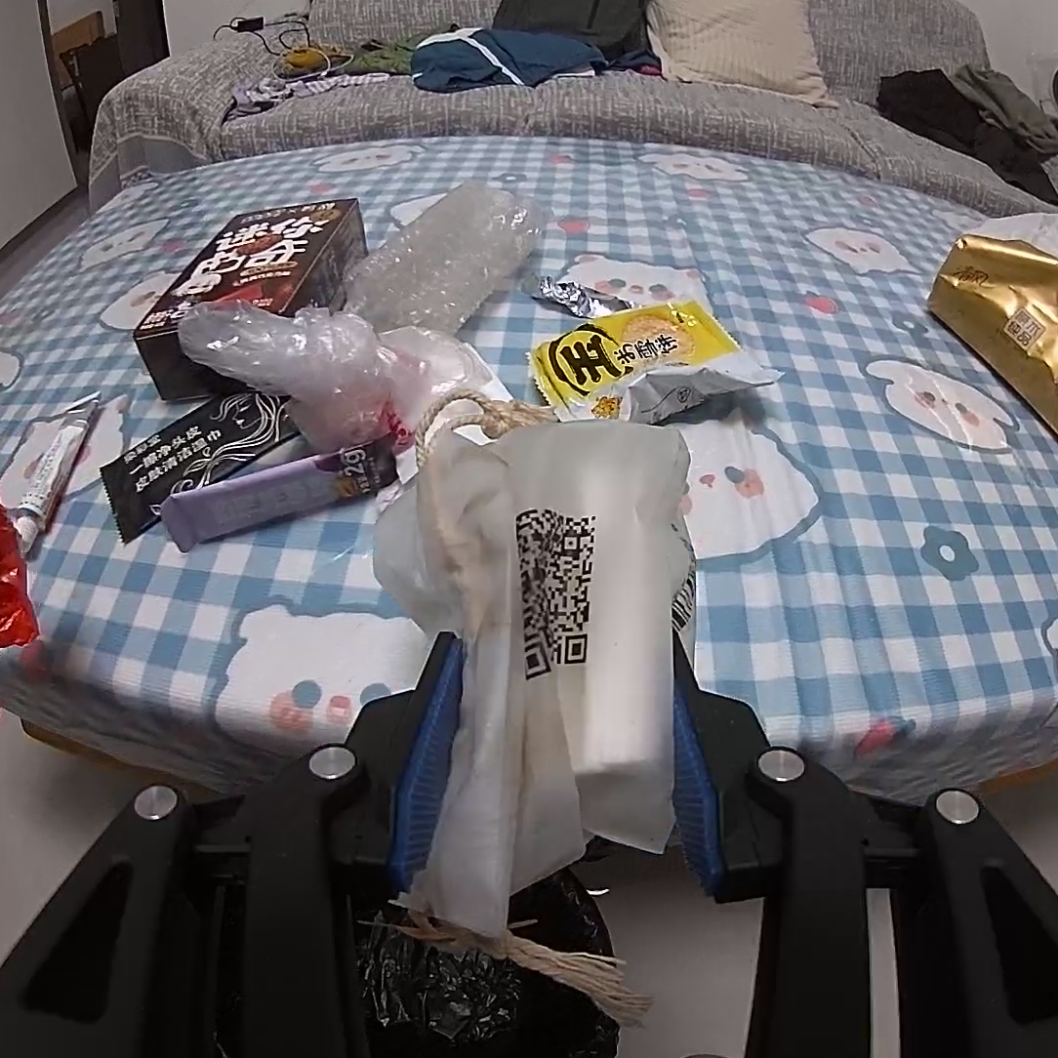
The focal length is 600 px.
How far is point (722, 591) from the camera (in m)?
0.22
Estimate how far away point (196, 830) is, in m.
0.06
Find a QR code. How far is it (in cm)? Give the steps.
Pixel: (555, 543)
Opposite edges: (555, 512), (555, 664)
Apparent span = 664 - 512 = 152 px
Real span ~ 2.7 cm
Depth = focal length * real span / apparent span = 600 * 2.7 / 152 = 10.7 cm
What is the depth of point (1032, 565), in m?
0.23
